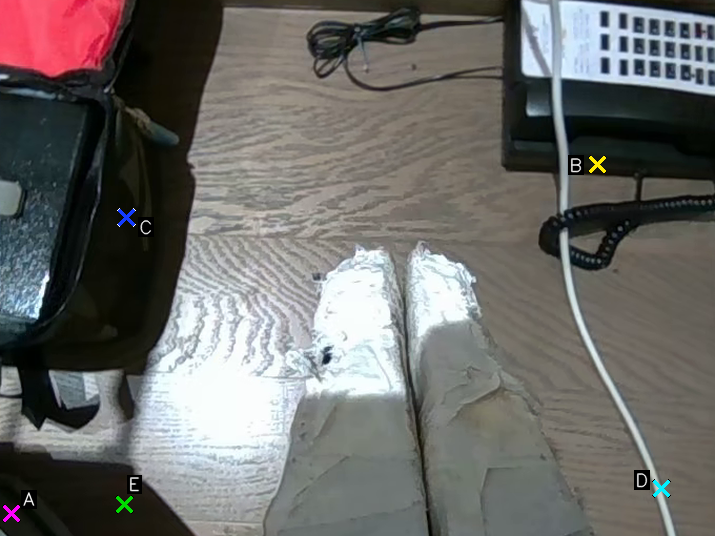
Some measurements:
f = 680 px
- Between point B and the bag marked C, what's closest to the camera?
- the bag marked C
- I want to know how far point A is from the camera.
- around 401 mm
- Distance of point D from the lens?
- around 621 mm
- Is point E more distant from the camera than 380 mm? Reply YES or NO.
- YES
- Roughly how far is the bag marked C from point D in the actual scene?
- around 530 mm
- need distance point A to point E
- around 216 mm
